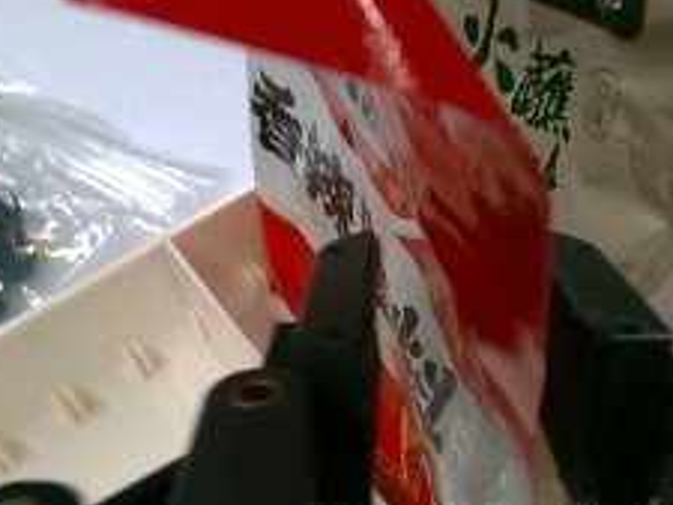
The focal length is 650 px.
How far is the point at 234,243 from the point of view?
231 mm

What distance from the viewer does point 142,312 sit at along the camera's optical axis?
223 mm

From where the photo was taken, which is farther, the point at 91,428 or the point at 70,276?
the point at 70,276

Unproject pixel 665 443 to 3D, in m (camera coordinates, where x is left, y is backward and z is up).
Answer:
(-0.037, -0.070, -0.022)

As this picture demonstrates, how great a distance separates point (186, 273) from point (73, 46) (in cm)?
20.5

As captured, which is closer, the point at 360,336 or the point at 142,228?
the point at 360,336

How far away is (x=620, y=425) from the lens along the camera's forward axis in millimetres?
74

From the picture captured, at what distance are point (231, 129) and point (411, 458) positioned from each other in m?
0.210

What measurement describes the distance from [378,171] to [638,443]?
0.057 metres

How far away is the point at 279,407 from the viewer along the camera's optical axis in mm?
68

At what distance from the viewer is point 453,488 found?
121mm

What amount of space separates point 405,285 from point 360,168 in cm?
4.2

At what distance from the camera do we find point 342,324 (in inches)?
3.09

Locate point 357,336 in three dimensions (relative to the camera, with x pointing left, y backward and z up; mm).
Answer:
(-3, -76, -10)

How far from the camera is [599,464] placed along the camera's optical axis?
7.6cm

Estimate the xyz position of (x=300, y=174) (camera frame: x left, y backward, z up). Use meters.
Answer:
(0.009, -0.177, 0.021)

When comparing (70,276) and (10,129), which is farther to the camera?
(10,129)

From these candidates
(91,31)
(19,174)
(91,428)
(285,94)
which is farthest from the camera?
(91,31)

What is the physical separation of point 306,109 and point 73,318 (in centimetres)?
10.3

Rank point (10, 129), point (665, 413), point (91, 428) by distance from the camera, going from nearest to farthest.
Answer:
point (665, 413)
point (91, 428)
point (10, 129)

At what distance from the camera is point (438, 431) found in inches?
4.68

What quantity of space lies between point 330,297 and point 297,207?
10.5 centimetres

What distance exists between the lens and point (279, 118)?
0.175 meters
